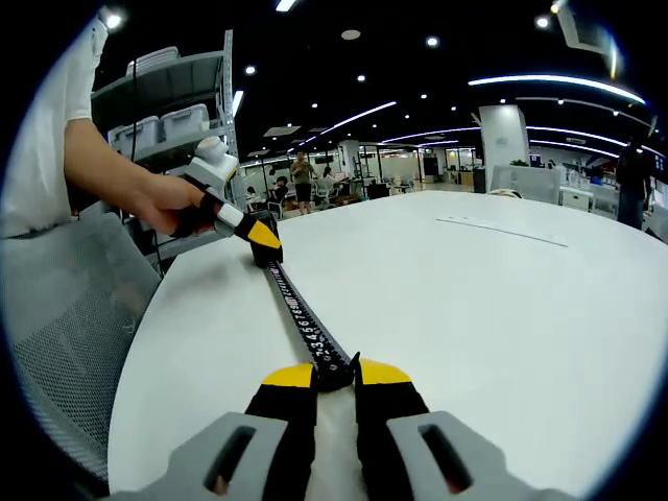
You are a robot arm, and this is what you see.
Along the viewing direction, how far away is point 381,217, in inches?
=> 21.6 inches from the camera.
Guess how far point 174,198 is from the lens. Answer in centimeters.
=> The camera is 22.4 centimeters from point 174,198.
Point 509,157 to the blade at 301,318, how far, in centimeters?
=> Around 546.2 centimeters, point to point.
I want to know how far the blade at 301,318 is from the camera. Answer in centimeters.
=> Its depth is about 16.2 centimeters.
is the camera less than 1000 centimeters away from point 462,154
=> yep
